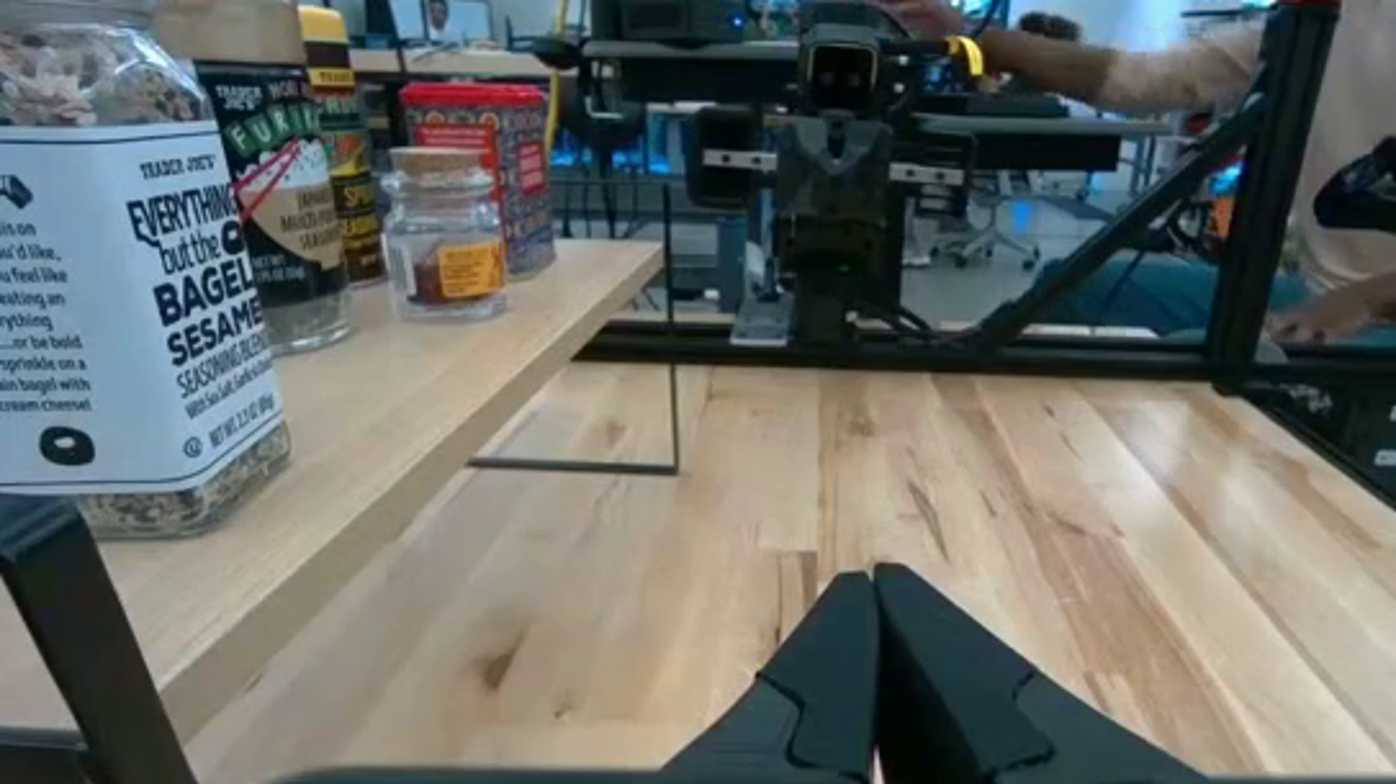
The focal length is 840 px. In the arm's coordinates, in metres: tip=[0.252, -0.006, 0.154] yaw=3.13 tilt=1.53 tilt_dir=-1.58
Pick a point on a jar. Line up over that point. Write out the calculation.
Jar: at (446, 245)
Spot straight below the gripper: below the image
Offset right in the image: about -0.144 m
Offset up in the image: about 0.215 m
Image right, in the arm's axes = (cos(yaw), sin(yaw)) = (cos(3.13), sin(3.13)) = (-1.000, 0.012)
Image up, in the arm's axes = (-sin(yaw), cos(yaw)) = (-0.012, -1.000)
Move = offset right * image right + offset up * image up = -0.144 * (-1.000, 0.012) + 0.215 * (-0.012, -1.000) = (0.141, -0.217) m
Target = tip + move = (0.252, -0.006) + (0.141, -0.217) = (0.393, -0.223) m
Length of the move = sqrt(0.141^2 + (-0.217)^2) = 0.259 m
Lined up already (within 0.02 m)? 0.259 >= 0.02, so no
